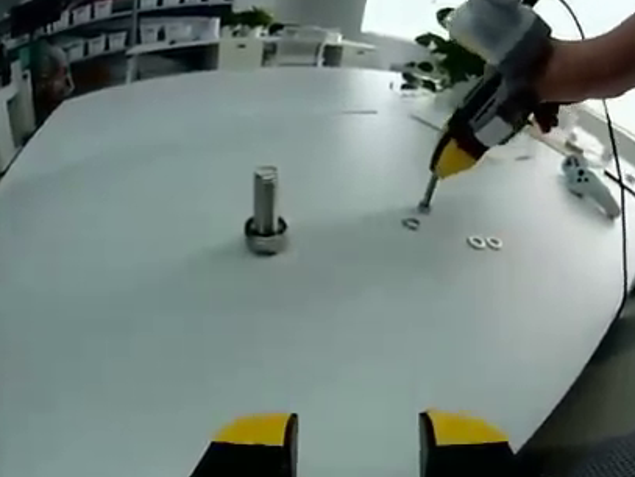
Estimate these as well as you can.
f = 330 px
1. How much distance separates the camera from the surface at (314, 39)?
Around 2.844 m.
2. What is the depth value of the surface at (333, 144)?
Around 0.481 m.
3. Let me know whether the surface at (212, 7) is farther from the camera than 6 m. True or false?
False.
